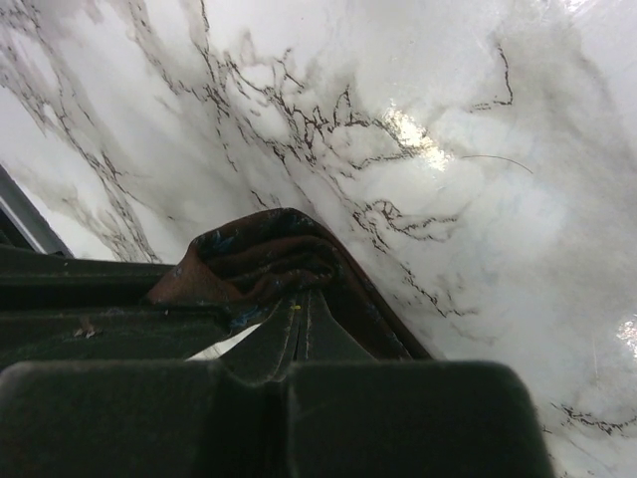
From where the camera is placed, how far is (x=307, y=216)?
0.147m

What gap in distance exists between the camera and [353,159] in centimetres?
12.9

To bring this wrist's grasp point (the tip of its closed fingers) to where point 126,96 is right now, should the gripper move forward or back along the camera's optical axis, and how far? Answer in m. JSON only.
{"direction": "forward", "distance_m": 0.029}

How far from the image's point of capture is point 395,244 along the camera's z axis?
0.435 ft

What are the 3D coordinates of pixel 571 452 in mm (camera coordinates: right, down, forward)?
(82, 69, 127)

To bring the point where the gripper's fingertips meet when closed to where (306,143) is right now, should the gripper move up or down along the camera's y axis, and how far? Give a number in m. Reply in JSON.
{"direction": "up", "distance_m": 0.054}

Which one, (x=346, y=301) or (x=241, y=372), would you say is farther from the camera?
(x=346, y=301)

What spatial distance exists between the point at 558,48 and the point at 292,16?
77mm

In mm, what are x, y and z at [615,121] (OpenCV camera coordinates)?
(69, -28, 90)

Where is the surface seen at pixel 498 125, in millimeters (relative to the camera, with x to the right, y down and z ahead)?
(47, -31, 103)

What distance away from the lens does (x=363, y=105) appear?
4.75 inches

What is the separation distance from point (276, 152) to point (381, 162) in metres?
0.042

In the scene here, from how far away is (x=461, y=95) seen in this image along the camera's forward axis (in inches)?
4.14

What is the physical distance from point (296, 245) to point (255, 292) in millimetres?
24

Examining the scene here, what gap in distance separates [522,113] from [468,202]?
28mm

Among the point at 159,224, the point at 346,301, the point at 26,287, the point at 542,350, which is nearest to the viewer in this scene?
the point at 26,287

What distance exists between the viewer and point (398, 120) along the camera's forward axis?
11.7cm

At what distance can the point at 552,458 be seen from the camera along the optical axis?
131mm

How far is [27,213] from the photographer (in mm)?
295

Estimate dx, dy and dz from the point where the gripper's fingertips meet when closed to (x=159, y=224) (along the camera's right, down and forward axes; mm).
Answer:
(-77, -28, 52)

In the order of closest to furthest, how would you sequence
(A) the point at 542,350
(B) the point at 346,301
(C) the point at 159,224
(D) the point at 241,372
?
(D) the point at 241,372 → (A) the point at 542,350 → (B) the point at 346,301 → (C) the point at 159,224

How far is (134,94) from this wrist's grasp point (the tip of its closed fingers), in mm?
119

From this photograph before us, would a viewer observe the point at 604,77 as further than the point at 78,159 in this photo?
No

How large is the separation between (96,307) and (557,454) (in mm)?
151

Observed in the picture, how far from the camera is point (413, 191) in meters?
0.123

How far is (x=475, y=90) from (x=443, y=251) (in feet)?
0.159

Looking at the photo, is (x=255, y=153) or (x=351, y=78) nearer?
(x=351, y=78)
